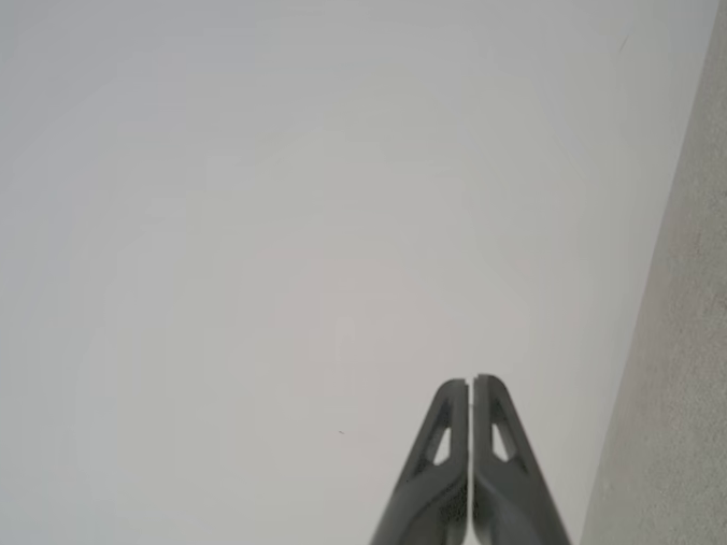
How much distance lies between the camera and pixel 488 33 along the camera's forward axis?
1.594 feet

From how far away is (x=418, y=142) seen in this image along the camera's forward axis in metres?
0.529

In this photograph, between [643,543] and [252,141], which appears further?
[252,141]

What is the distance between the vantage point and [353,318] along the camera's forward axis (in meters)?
0.609

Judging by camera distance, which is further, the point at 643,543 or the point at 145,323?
the point at 145,323

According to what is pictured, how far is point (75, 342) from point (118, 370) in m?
0.054

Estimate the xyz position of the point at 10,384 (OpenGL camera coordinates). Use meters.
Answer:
(-0.405, -0.131, -0.679)

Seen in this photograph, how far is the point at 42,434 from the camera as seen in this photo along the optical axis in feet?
2.324

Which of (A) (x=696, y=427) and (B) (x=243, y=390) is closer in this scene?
(A) (x=696, y=427)

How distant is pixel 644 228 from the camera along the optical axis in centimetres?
54.9

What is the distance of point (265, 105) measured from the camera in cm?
52.1

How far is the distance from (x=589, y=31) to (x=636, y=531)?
1.435 feet

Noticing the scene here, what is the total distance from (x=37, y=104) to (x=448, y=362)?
0.482 m

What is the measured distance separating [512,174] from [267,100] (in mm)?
247

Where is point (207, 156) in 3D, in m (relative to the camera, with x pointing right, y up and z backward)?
(-0.146, 0.110, -0.545)

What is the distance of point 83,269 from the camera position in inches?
23.86

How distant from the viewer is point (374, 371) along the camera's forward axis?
635 millimetres

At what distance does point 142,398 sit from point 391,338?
1.014ft

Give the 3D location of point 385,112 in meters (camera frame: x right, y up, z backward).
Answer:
(0.023, 0.153, -0.519)

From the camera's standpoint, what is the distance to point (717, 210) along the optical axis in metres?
0.268

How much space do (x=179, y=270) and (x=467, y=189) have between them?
0.315 m
